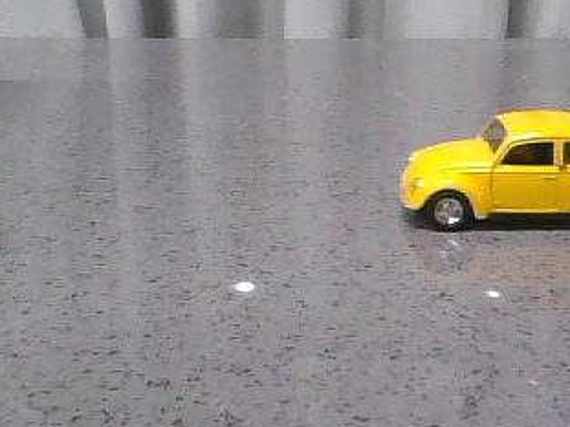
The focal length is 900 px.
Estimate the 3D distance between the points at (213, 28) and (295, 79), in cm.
8.3
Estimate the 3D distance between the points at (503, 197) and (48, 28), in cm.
52.3
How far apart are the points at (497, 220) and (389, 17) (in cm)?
47.8
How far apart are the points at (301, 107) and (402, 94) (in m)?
0.09
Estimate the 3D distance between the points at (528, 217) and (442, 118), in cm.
43.9
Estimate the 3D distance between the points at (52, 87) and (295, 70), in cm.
20.6
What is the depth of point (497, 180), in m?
0.35
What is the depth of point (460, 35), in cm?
75.0
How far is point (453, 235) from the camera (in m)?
0.36
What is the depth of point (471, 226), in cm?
35.8
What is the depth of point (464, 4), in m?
0.74
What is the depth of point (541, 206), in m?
0.36
